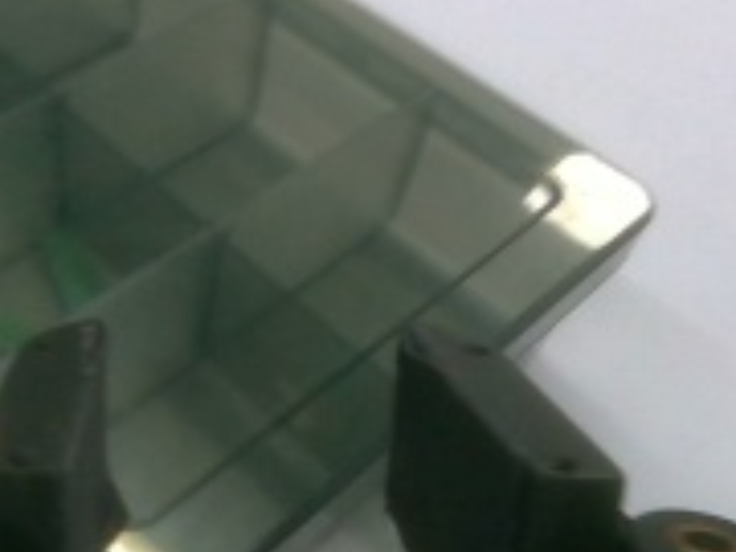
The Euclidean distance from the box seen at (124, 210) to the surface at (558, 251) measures 3.3 inches.
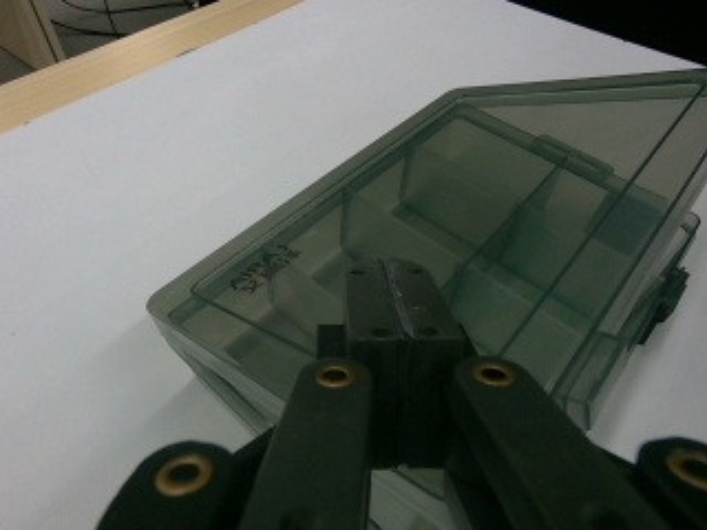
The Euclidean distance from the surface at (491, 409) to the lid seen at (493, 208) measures 7.1 inches.
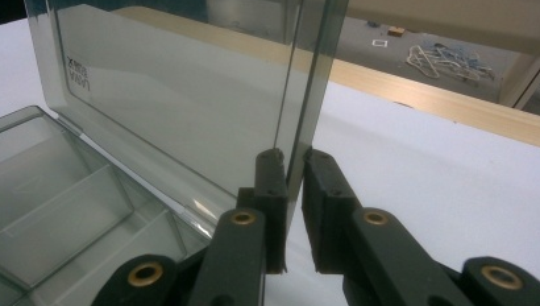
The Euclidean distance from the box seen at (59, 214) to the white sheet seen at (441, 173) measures 9.3 inches.
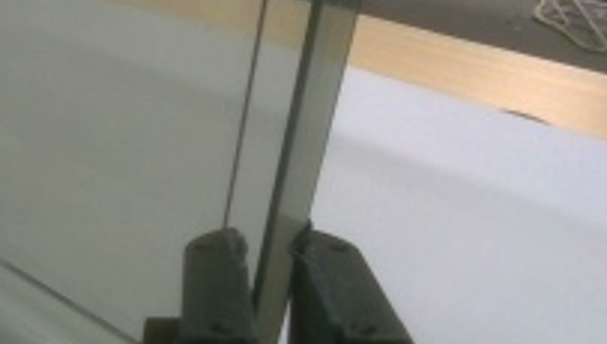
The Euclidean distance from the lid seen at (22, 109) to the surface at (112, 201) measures 1.1 inches.
